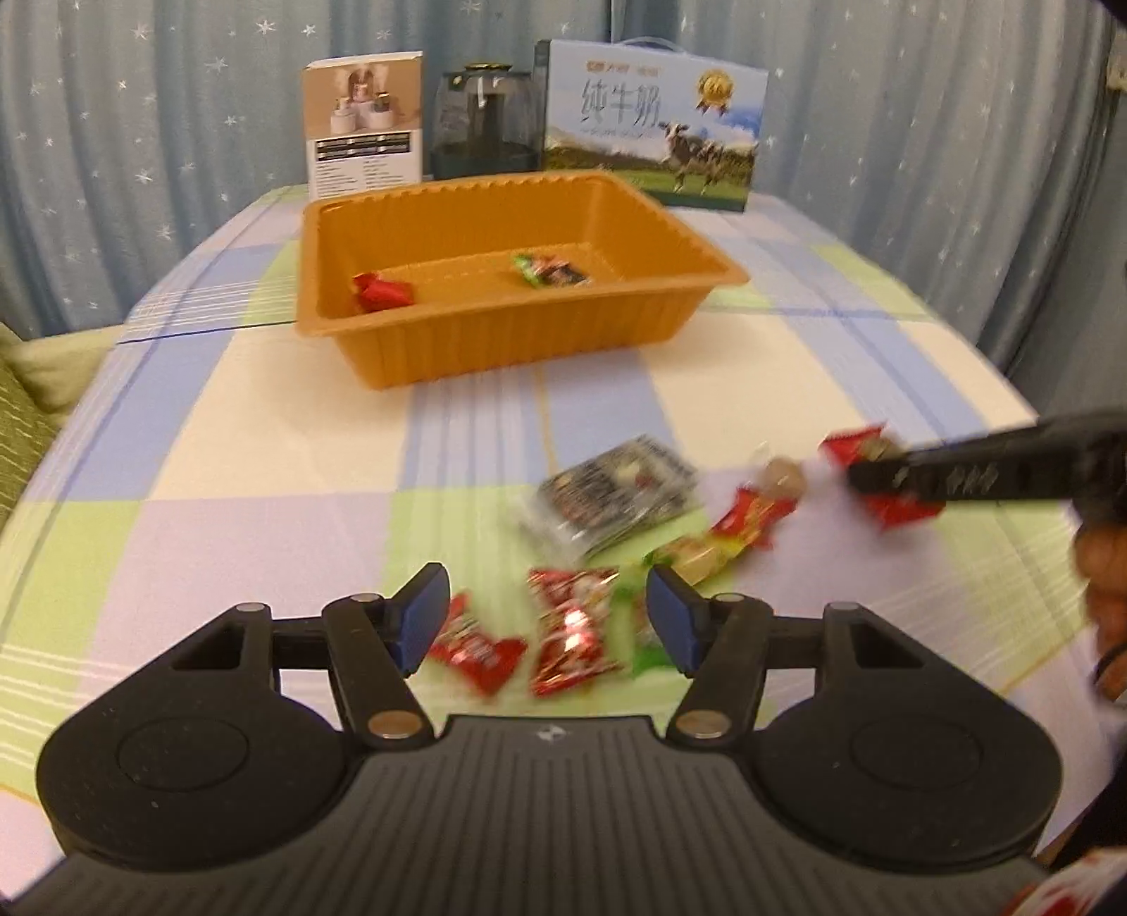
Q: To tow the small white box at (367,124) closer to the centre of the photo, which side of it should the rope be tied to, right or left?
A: Right.
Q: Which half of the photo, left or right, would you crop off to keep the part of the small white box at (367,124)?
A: Right.
